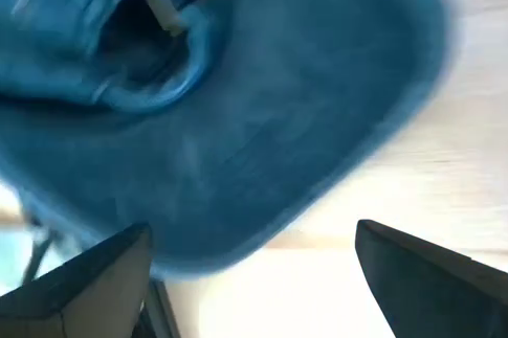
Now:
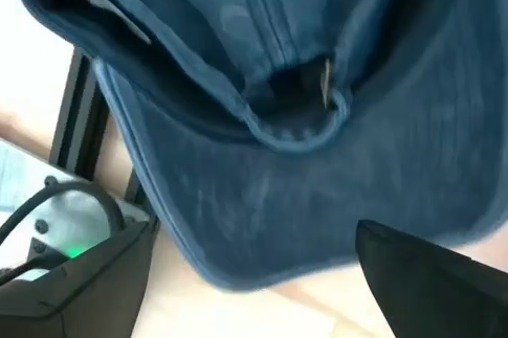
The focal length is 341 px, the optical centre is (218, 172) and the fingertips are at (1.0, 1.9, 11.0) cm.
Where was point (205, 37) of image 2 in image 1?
[20, 39]
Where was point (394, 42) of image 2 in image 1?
out of view
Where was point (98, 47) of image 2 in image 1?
out of view
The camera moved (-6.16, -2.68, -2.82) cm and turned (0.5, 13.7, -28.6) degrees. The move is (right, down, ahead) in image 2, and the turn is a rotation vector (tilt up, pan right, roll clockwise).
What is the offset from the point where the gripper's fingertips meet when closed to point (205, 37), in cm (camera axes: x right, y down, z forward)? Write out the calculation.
Same point in image 1: (20, 39)
Lens distortion: small
Corrected for the turn = (20, 39) rotated by (-0.5, -13.7, 28.6) degrees = (6, -91)
Shift in x = 6 − 205 = -199 px
Pixels from centre = 6 − 218 = -212 px
Depth = (focal length × move right − pixels from centre × move ahead) / shift = (341 × (-6.16) − (-212) × (-2.82)) / (-199) = (-2100.56 − 597.84) / (-199) = -2698.4 / (-199) = 13.6 cm
Right of the camera = (x − centre x) × depth / focal length = (205 − 218) × 13.6 / 341 = -0.5 cm
Down from the camera = (y − centre y) × depth / focal length = (37 − 172) × 13.6 / 341 = -5.4 cm
From the fingertips = (right, down, depth) − fingertips = (-0.5, -5.4, 13.6) − (1.0, 1.9, 11.0) = (-1.5, -7.3, 2.6) cm
Is that point where the fingertips would close? no
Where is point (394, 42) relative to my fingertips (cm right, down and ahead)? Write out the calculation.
Same point in image 1: out of view, so can't triangulate
Depth ≈ 13.8 cm
Right of the camera = (x − centre x) × depth / focal length = (394 − 218) × 13.8 / 341 = 7.1 cm
Down from the camera = (y − centre y) × depth / focal length = (42 − 172) × 13.8 / 341 = -5.3 cm
From the fingertips = (right, down, depth) − fingertips = (7.1, -5.3, 13.8) − (1.0, 1.9, 11.0) = (6.1, -7.2, 2.8) cm
Is that point where the fingertips would close? no
